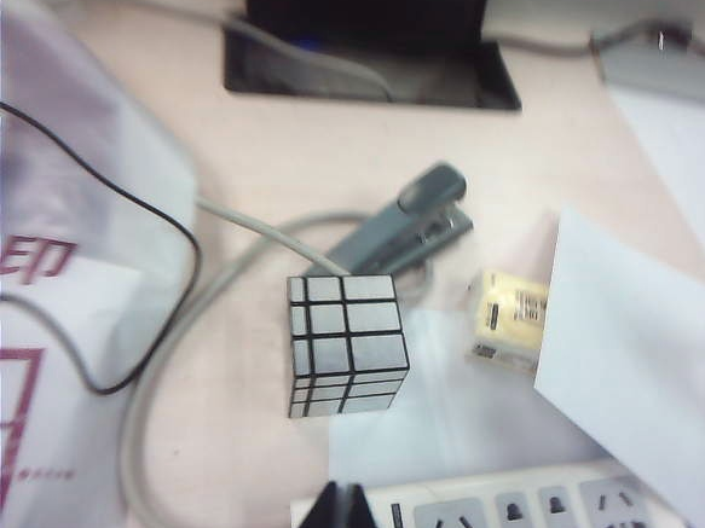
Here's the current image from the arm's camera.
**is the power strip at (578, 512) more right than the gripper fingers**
Yep

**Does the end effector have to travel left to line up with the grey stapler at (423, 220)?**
Nope

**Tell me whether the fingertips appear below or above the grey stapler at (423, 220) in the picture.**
Below

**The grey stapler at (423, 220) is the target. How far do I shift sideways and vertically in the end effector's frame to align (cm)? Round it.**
Right 2 cm; down 6 cm

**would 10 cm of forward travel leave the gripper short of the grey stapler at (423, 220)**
Yep

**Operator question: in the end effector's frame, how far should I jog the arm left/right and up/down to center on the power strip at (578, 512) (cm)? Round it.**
Right 10 cm; down 16 cm

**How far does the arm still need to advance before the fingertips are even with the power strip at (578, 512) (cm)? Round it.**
About 12 cm

